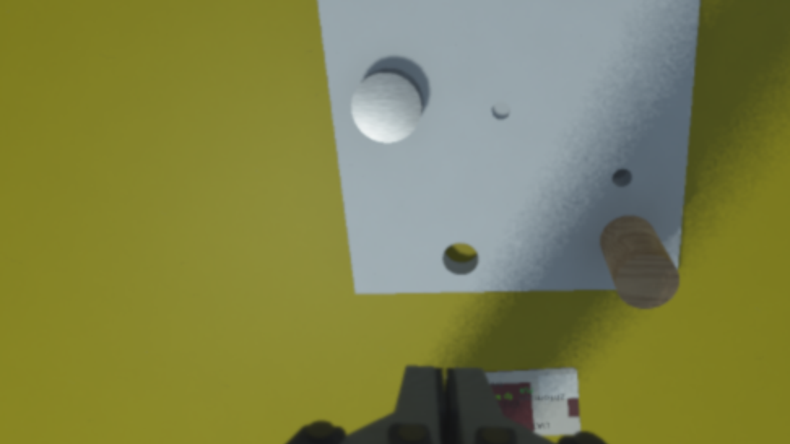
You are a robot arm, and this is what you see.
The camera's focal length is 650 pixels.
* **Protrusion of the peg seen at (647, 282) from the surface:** 2 inches
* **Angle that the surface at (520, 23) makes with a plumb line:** 90°
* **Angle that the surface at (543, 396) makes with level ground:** 0°
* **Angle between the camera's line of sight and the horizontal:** 65°
